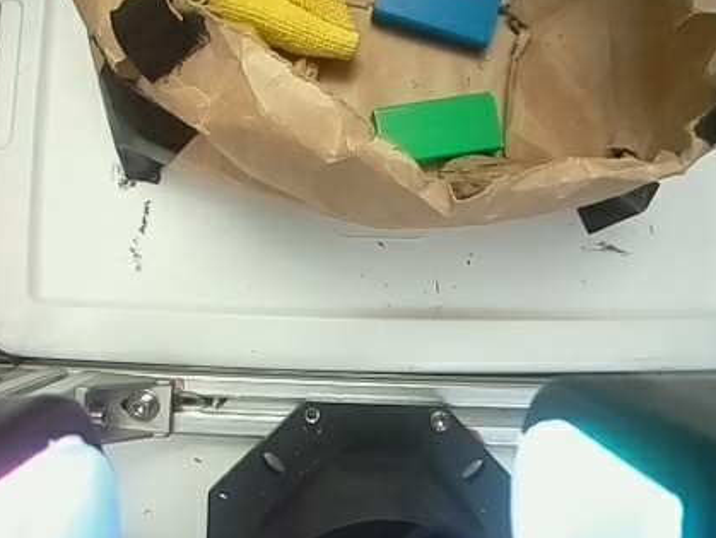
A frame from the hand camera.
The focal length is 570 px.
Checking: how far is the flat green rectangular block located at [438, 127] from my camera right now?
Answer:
276mm
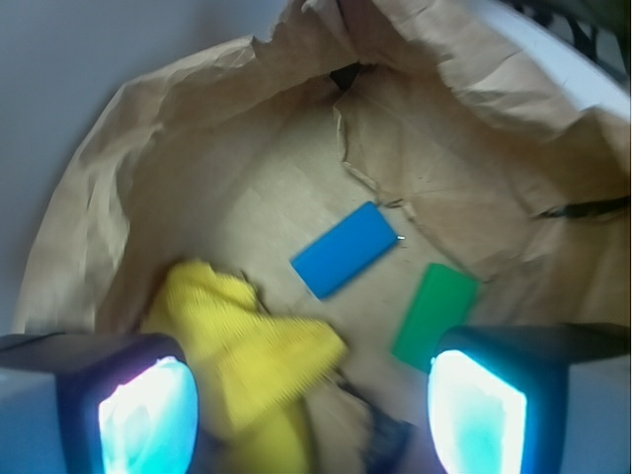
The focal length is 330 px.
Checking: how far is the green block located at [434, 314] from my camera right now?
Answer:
184mm
